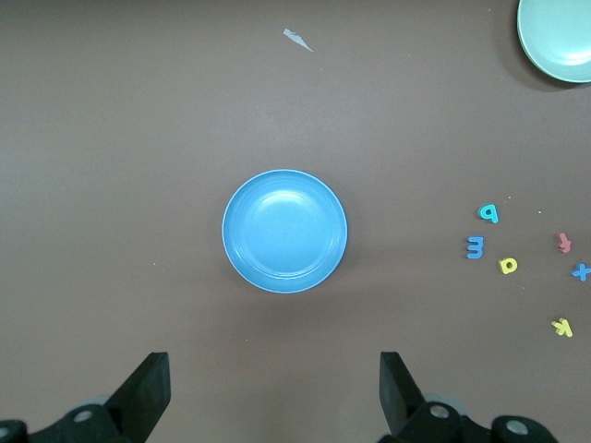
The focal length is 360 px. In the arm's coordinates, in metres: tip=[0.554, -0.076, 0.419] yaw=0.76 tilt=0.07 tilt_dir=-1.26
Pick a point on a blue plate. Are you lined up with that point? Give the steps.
Blue plate: pixel (283, 225)
Spot straight below the gripper: (300, 224)
Error right in the picture ≈ -0.026 m
Error up in the picture ≈ -0.001 m
Picture right, in the arm's axes = (cos(yaw), sin(yaw)) = (cos(0.76), sin(0.76)) = (0.725, 0.689)
Picture up, in the arm's axes = (-sin(yaw), cos(yaw)) = (-0.689, 0.725)
Move = error right * picture right + error up * picture up = -0.026 * (0.725, 0.689) + (-0.001) * (-0.689, 0.725) = (-0.018, -0.019) m
New position = tip + move = (0.554, -0.076) + (-0.018, -0.019) = (0.536, -0.095) m
Length of the move = sqrt((-0.018)^2 + (-0.019)^2) = 0.026 m
Lined up (within 0.02 m)? 0.026 >= 0.02, so no
